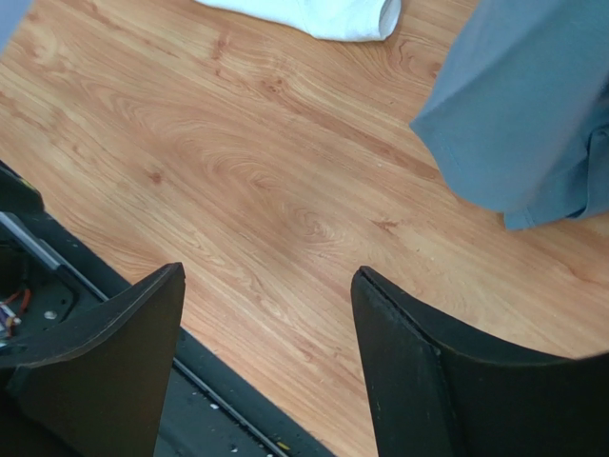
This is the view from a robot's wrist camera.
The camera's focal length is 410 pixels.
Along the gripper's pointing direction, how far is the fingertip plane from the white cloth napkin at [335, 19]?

333 mm

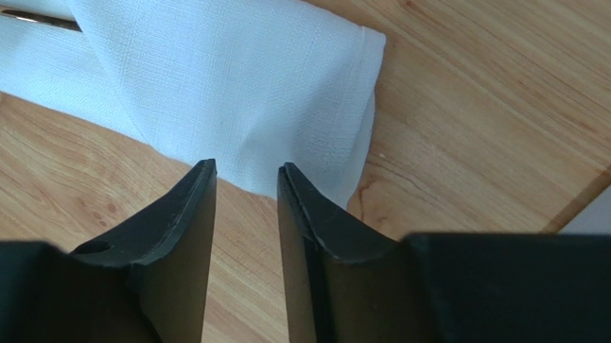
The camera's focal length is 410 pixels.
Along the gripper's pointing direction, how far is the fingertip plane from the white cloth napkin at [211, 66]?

41 mm

